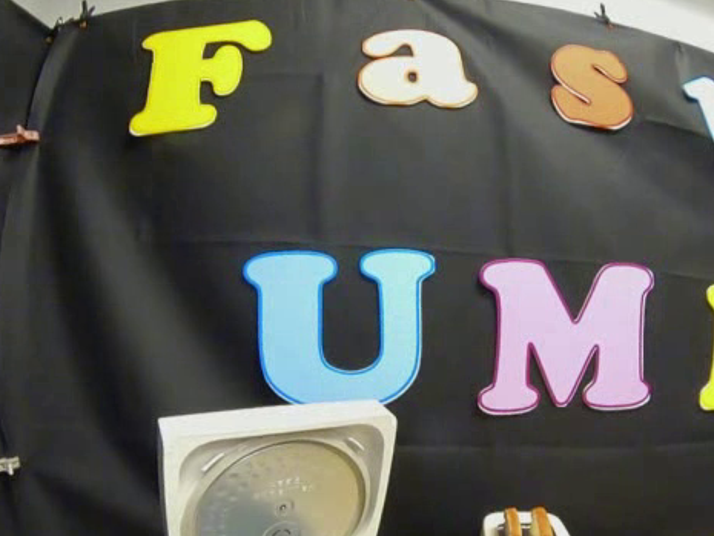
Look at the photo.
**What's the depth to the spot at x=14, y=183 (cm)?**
83.4 cm.

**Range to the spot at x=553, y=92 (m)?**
0.919 m.

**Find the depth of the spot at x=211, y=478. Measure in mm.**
368 mm.

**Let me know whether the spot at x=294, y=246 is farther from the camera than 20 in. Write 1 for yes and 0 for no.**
1

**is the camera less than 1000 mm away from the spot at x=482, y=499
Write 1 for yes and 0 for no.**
1

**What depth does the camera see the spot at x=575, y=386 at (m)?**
0.801 m.

